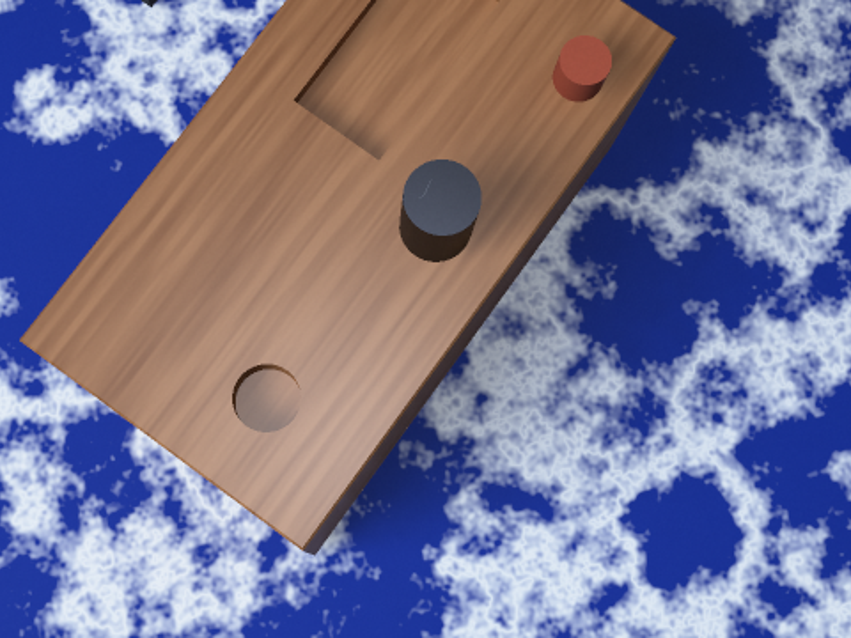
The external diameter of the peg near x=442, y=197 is 1.5 centimeters.
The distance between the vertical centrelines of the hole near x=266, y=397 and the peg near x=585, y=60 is 9.1 centimeters.
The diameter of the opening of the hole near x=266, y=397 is 1.3 centimeters.
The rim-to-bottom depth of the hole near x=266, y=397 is 0.7 centimeters.
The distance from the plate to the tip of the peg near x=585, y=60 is 1.0 centimeters.
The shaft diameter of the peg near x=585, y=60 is 1.0 centimeters.
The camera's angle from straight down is 11 degrees.
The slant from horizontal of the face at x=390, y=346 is 0 degrees.
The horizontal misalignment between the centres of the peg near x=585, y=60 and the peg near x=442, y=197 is 4.3 centimeters.
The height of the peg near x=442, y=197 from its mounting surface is 2.2 centimeters.
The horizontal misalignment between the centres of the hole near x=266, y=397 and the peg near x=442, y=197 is 4.8 centimeters.
